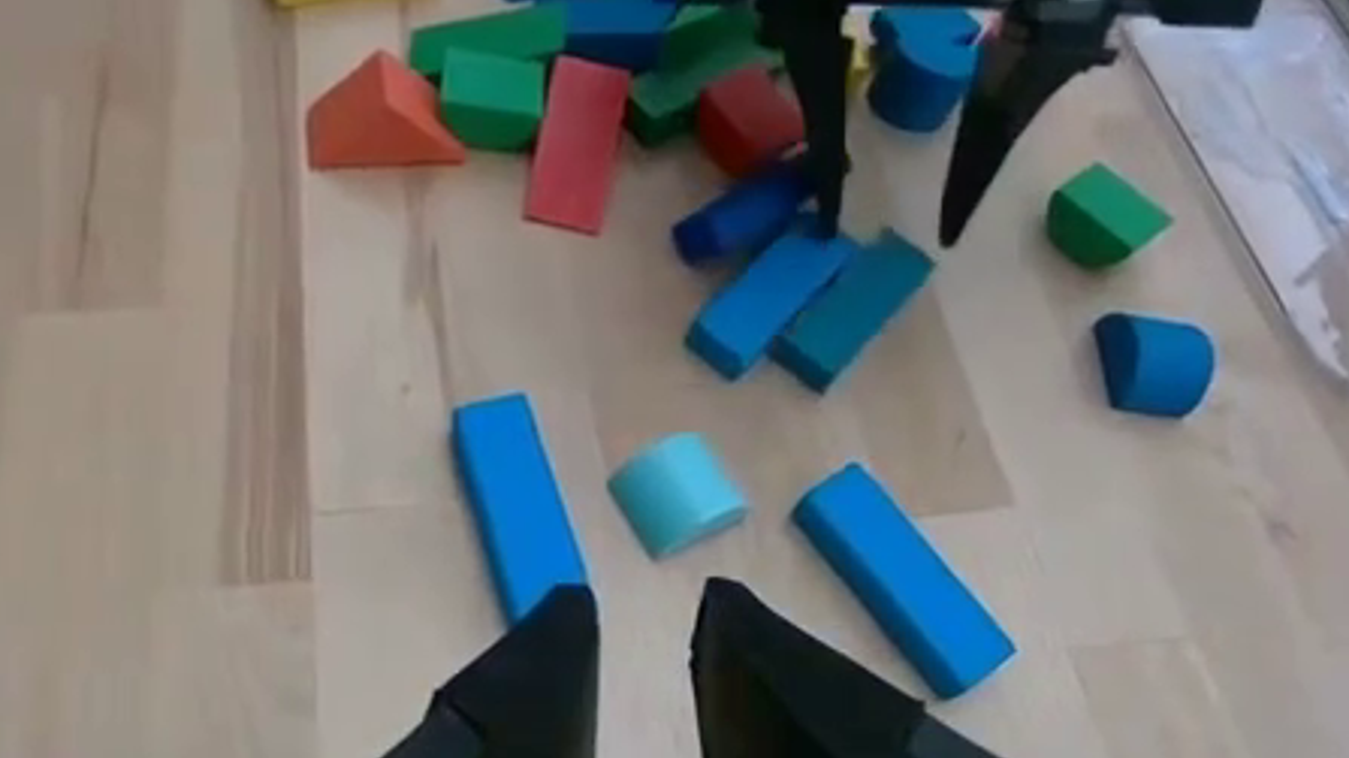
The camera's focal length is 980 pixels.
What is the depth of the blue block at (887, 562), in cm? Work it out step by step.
True span ~ 7.4 cm
Endpoints: (823, 484), (982, 677)
Apparent span = sqrt((982 - 823)**2 + (677 - 484)**2) = 250 px
Distance from the camera = focal length * true span / apparent span = 980 * 7.4 / 250 = 29.0 cm
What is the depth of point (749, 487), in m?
0.325
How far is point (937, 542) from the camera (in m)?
0.326
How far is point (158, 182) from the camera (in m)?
0.352
